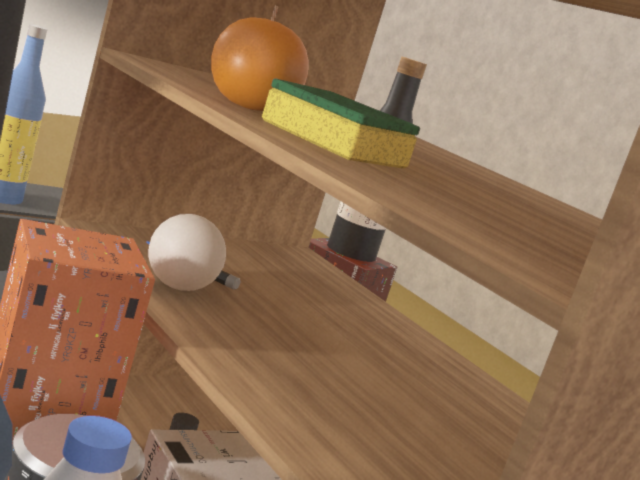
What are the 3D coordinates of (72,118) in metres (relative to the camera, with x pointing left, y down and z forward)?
(1.597, -0.784, 5.784)

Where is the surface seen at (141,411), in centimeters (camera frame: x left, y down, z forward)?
(15.5, 14.9, 78.1)

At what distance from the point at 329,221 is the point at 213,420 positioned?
4.024 m

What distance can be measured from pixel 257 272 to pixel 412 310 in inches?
127.71

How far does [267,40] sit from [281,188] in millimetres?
284

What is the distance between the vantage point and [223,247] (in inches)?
25.87

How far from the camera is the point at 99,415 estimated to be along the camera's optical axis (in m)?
0.556

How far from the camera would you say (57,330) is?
52.8 cm

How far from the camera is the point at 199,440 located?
63.4 centimetres

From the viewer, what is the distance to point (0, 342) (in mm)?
552

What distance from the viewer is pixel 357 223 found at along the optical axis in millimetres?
1013

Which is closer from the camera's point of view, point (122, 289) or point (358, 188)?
point (358, 188)

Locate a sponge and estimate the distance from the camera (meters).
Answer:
[340, 124], 0.534 meters

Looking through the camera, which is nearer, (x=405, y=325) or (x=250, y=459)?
(x=250, y=459)

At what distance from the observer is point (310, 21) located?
0.807m

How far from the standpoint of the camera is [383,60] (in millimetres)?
4594

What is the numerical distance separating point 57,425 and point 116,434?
0.341ft

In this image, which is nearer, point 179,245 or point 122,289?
point 122,289
